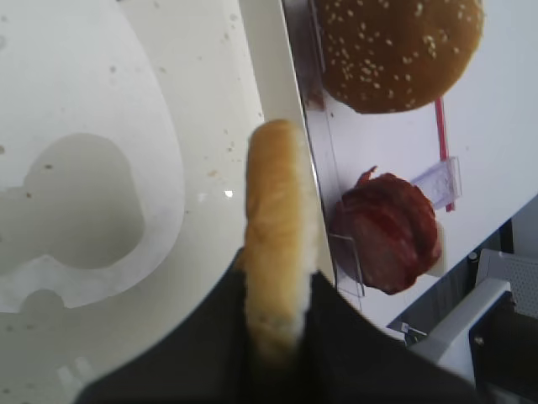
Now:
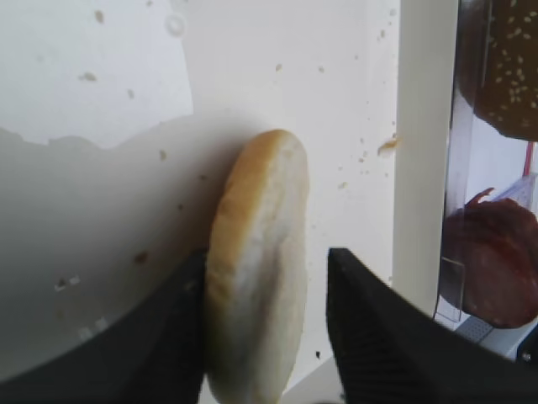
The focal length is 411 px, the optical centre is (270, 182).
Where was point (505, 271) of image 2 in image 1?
[380, 236]
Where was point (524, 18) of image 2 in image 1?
[335, 4]
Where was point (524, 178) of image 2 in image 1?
[442, 161]
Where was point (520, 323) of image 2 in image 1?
[403, 284]
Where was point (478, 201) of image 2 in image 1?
[369, 179]
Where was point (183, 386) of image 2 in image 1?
on the gripper
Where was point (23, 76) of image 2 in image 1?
out of view
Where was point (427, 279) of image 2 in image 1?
[321, 257]
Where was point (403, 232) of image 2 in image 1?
hidden
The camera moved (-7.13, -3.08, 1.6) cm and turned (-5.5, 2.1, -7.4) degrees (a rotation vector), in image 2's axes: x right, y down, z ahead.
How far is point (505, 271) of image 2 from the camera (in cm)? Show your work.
Same point in image 1: (380, 236)
Lens distortion: small
Without the rotation = (380, 236) rotated by (5.5, -2.1, 7.4) degrees = (358, 209)
Shift in x = 358 − 505 = -147 px
Pixels from centre = 358 − 270 = 88 px
Depth = (focal length × move right − pixels from centre × move ahead) / shift = (411 × (-7.13) − 88 × 1.6) / (-147) = (-2930.43 − 140.8) / (-147) = -3071.23 / (-147) = 20.9 cm
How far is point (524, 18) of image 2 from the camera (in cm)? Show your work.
Same point in image 1: (335, 4)
Lens distortion: small
Without the rotation = (335, 4) rotated by (5.5, -2.1, 7.4) degrees = (348, -34)
Shift in x = 348 − 524 = -176 px
Pixels from centre = 348 − 270 = 78 px
Depth = (focal length × move right − pixels from centre × move ahead) / shift = (411 × (-7.13) − 78 × 1.6) / (-176) = (-2930.43 − 124.8) / (-176) = -3055.23 / (-176) = 17.4 cm
